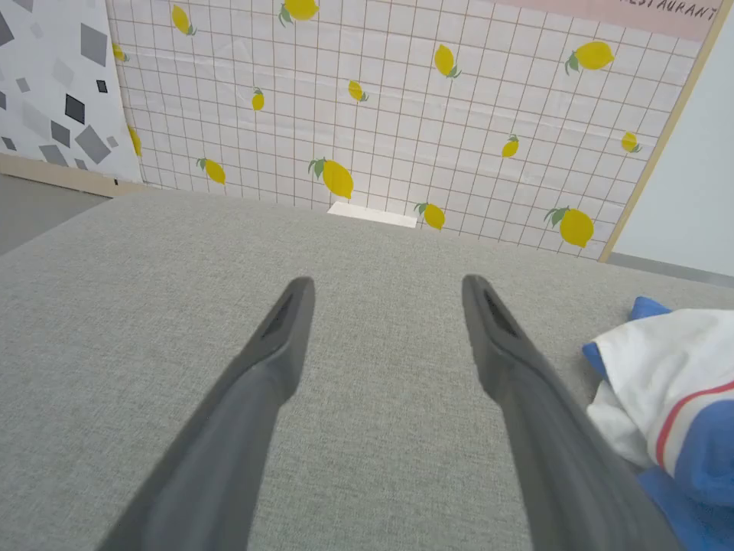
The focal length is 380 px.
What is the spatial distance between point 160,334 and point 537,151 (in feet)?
2.64

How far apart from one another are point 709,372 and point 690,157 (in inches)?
39.75

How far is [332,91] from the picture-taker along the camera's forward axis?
0.81m

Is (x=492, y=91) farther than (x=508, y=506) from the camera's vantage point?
Yes

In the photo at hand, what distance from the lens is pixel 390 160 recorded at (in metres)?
0.87

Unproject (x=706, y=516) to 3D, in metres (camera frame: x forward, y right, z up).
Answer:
(0.168, 0.161, -0.115)

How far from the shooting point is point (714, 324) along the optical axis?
214mm

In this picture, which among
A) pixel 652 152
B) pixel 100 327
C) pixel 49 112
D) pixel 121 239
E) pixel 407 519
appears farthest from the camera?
pixel 49 112

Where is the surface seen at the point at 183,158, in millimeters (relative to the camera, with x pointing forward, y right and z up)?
(985, -489, 314)

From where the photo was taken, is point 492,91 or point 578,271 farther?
point 492,91

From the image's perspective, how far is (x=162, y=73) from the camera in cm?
86.7

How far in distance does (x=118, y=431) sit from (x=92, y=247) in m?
0.21

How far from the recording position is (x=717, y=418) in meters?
0.16

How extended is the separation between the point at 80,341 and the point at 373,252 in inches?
9.20

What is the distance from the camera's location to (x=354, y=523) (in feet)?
0.56

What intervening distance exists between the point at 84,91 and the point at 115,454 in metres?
1.11

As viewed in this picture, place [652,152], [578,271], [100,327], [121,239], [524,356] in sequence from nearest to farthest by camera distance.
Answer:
1. [524,356]
2. [100,327]
3. [121,239]
4. [578,271]
5. [652,152]

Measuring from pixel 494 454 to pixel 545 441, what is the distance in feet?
0.51

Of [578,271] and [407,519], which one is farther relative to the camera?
[578,271]

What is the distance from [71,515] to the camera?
16.2cm

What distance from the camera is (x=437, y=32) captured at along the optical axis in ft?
2.33

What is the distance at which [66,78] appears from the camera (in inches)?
36.25

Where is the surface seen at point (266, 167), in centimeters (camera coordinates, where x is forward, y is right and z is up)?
(95.2, -25.7, 27.8)
